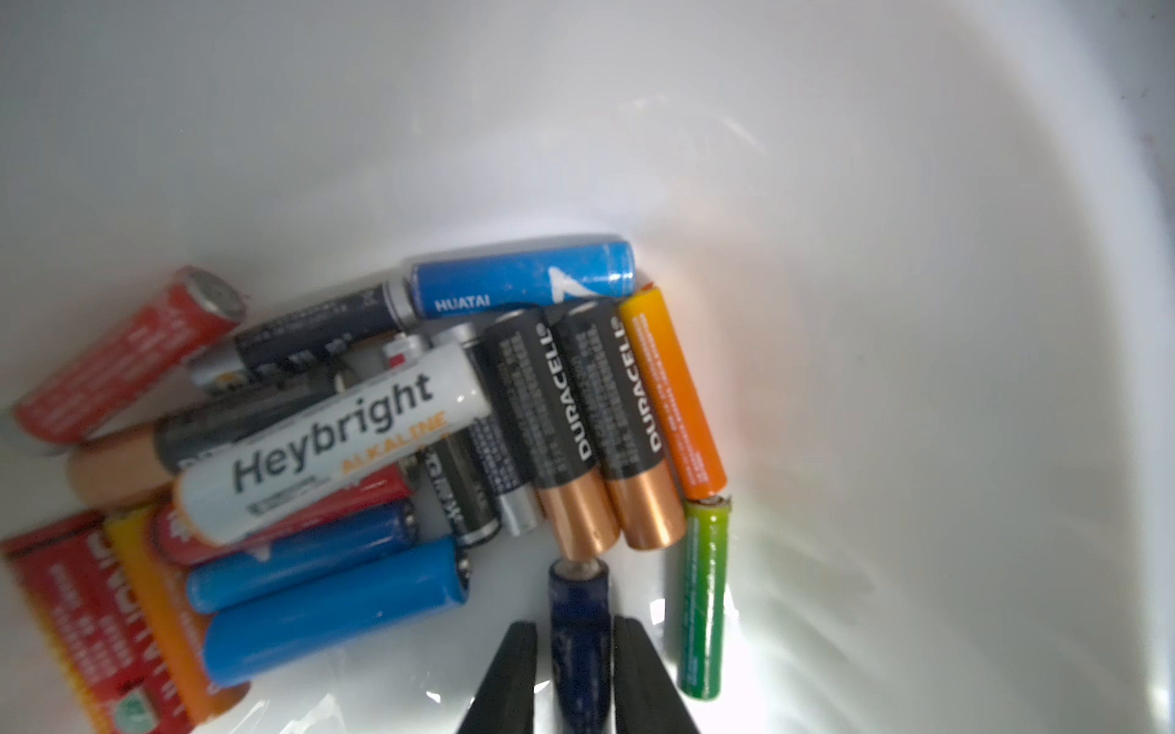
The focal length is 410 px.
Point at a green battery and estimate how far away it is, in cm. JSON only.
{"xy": [707, 515], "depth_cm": 8.9}
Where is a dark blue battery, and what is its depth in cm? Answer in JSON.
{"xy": [377, 531], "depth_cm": 8.2}
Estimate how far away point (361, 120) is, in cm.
7.9
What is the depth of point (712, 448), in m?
0.088
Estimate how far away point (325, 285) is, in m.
0.082
